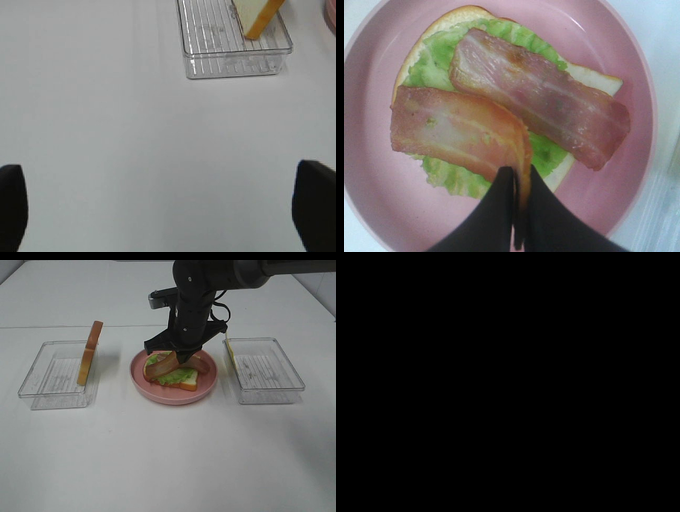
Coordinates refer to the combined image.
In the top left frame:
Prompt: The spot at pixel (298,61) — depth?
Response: roughly 21.3 inches

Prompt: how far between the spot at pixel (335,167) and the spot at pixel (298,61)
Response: roughly 6.1 inches

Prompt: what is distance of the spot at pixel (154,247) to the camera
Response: roughly 15.0 inches

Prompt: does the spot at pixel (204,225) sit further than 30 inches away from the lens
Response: nope

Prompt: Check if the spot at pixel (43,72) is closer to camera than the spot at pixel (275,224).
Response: nope

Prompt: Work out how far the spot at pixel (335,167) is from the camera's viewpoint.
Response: roughly 17.4 inches

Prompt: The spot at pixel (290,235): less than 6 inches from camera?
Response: nope

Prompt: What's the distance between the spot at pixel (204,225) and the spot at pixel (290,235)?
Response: roughly 2.9 inches

